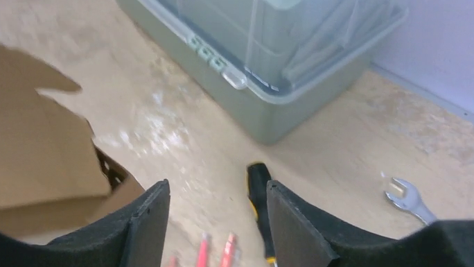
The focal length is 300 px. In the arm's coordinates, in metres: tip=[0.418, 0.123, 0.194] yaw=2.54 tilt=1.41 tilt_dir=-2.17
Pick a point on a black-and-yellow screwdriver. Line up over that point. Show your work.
Black-and-yellow screwdriver: at (258, 174)
Going straight down, the gripper lands at: (219, 254)
Error right in the image ≈ 0.041 m
Error up in the image ≈ 0.074 m
Image right, in the arm's axes = (cos(yaw), sin(yaw)) = (cos(2.54), sin(2.54)) = (-0.824, 0.566)
Image up, in the arm's axes = (-sin(yaw), cos(yaw)) = (-0.566, -0.824)
Move = error right × image right + error up × image up = 0.041 × (-0.824, 0.566) + 0.074 × (-0.566, -0.824) = (-0.076, -0.038) m
Target = tip + move = (0.418, 0.123) + (-0.076, -0.038) = (0.342, 0.085) m
Length of the move = √((-0.076)² + (-0.038)²) = 0.085 m
Lined up before moving (within 0.02 m)? 0.085 ≥ 0.02, so no
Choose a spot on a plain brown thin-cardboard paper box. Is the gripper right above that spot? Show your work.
Plain brown thin-cardboard paper box: at (12, 161)
Going straight down, the gripper lands at: (219, 254)
Error right in the image ≈ -0.161 m
Error up in the image ≈ 0.045 m
Image right, in the arm's axes = (cos(yaw), sin(yaw)) = (cos(2.54), sin(2.54)) = (-0.824, 0.566)
Image up, in the arm's axes = (-sin(yaw), cos(yaw)) = (-0.566, -0.824)
Move = error right × image right + error up × image up = -0.161 × (-0.824, 0.566) + 0.045 × (-0.566, -0.824) = (0.107, -0.128) m
Target = tip + move = (0.418, 0.123) + (0.107, -0.128) = (0.525, -0.005) m
Length of the move = √(0.107² + (-0.128)²) = 0.167 m
Lined up (within 0.02 m)? 0.167 ≥ 0.02, so no
